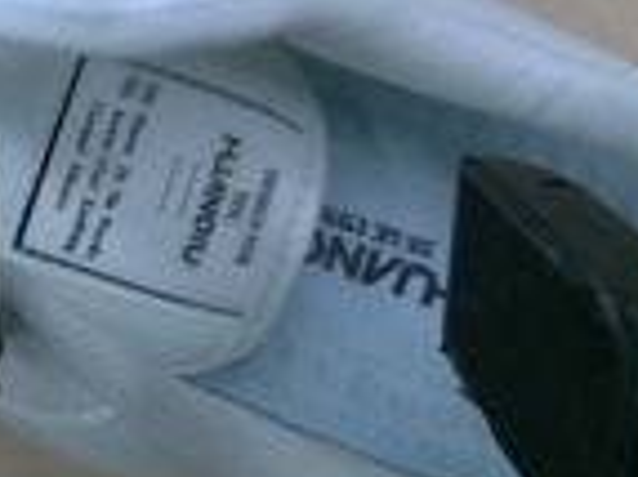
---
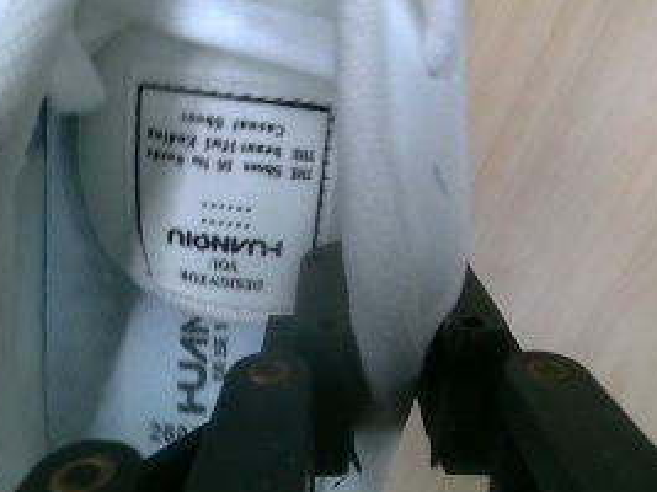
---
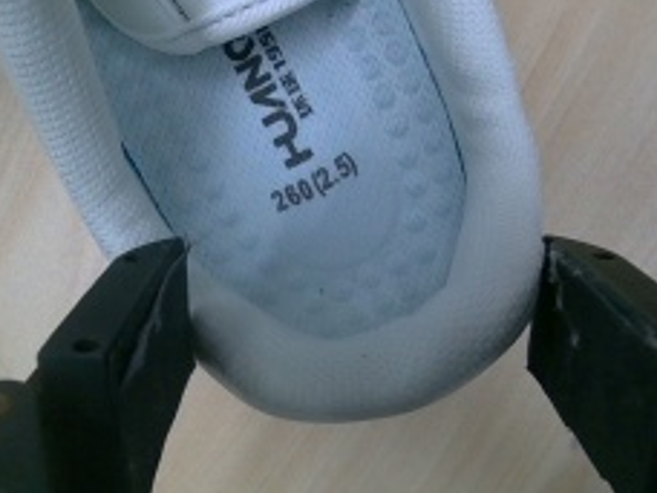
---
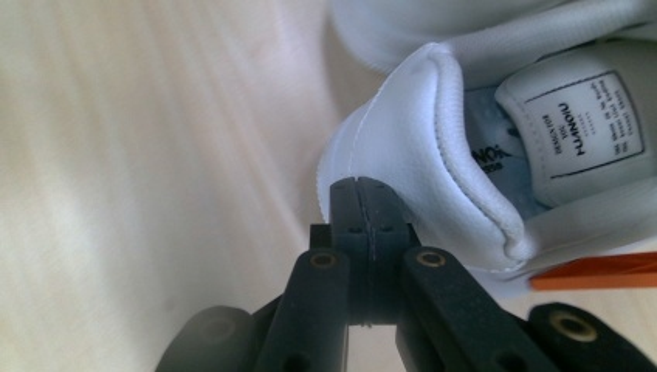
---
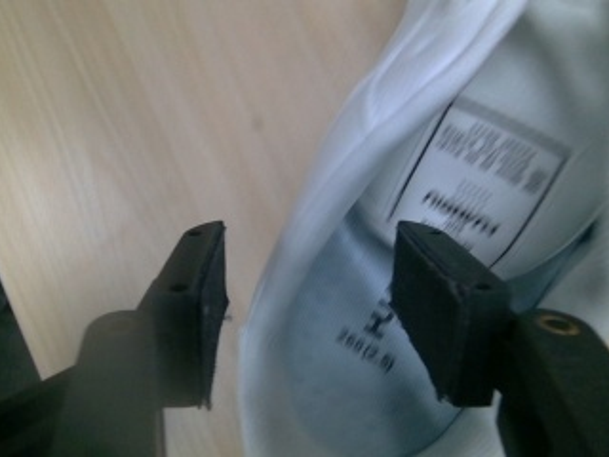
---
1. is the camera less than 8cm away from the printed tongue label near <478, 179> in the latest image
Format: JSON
{"result": false}
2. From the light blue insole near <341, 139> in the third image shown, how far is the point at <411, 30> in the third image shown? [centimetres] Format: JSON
{"result_cm": 2.5}
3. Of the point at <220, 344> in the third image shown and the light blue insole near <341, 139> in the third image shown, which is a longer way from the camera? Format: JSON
{"result": "light blue insole near <341, 139> in the third image shown"}
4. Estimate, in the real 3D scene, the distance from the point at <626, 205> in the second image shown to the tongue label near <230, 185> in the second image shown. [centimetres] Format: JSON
{"result_cm": 12.6}
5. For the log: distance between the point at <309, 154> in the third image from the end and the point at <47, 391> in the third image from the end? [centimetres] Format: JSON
{"result_cm": 7.8}
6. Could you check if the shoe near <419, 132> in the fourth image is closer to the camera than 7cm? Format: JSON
{"result": false}
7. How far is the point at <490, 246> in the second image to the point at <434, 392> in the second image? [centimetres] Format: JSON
{"result_cm": 9.5}
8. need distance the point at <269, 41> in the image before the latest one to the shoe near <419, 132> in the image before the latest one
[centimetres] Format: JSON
{"result_cm": 14.5}
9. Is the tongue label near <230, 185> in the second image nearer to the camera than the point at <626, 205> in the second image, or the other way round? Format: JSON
{"result": "tongue label near <230, 185> in the second image"}
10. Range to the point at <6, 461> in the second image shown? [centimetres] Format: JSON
{"result_cm": 9.6}
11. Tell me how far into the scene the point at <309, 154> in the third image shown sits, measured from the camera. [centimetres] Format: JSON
{"result_cm": 13.1}
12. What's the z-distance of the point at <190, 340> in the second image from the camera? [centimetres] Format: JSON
{"result_cm": 14.2}
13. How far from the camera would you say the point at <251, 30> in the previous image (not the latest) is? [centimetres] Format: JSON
{"result_cm": 20.1}
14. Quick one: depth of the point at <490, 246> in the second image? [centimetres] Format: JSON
{"result_cm": 16.7}
